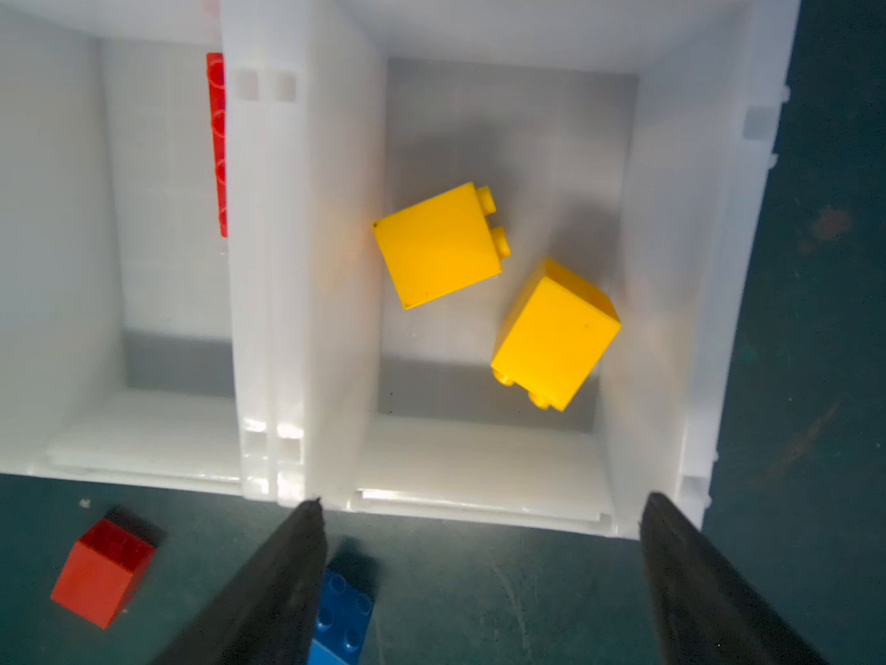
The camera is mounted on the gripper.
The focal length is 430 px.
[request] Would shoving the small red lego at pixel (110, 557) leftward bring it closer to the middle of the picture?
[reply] No.
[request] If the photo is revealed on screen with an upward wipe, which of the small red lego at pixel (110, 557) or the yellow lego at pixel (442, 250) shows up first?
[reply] The small red lego.
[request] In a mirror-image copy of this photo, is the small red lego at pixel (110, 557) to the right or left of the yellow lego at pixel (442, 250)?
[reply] Right.
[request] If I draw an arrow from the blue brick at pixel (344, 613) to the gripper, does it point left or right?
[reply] Right.
